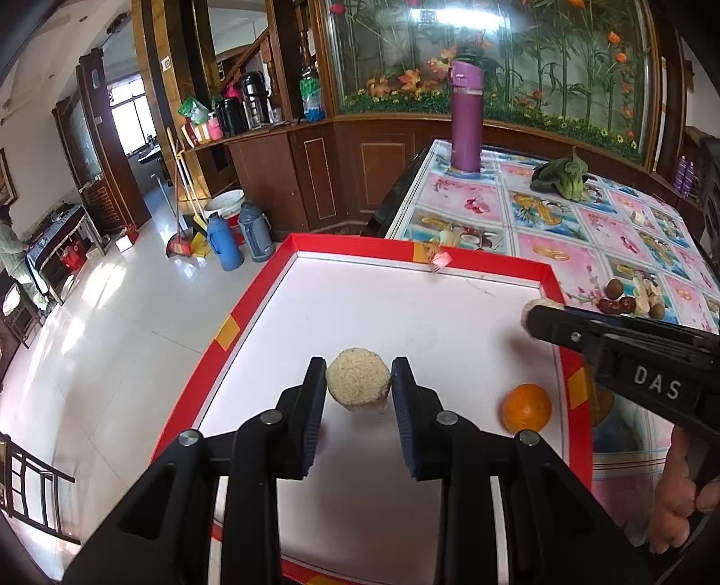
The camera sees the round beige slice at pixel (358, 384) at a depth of 10.9 cm.
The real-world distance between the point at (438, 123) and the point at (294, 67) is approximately 82.5 cm.
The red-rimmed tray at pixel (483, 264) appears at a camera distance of 23.4 cm.
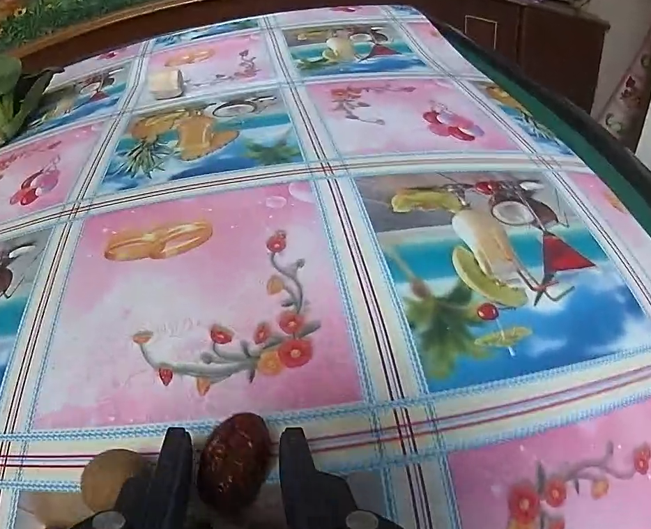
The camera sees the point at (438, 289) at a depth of 17.0 cm.
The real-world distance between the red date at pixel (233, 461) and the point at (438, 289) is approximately 10.5 cm.
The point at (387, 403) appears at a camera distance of 13.4 cm.
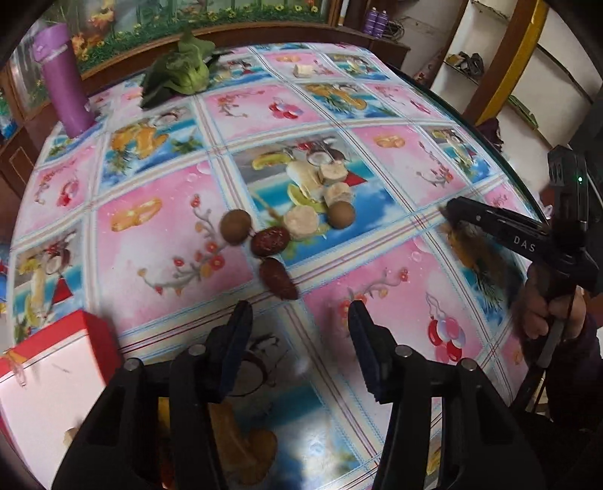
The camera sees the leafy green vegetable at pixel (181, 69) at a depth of 21.0 cm.
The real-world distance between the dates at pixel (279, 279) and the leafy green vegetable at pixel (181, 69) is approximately 30.3 cm.
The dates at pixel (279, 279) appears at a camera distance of 14.4 cm.
